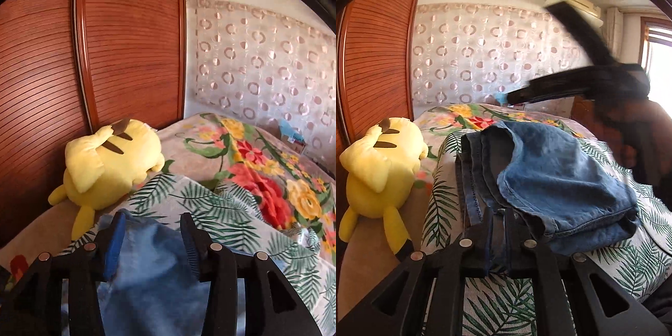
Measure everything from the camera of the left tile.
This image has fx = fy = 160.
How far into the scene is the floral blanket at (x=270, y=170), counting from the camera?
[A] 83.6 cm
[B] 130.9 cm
A
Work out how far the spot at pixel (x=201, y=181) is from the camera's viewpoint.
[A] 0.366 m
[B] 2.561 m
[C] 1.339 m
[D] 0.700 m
D
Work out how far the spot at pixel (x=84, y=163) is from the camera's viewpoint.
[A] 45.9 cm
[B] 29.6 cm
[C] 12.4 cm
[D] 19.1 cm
A
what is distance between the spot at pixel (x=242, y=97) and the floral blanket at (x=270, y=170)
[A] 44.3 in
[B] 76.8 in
A
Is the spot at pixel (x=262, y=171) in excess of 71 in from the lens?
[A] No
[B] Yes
A
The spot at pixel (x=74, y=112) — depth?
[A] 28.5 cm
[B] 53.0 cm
B
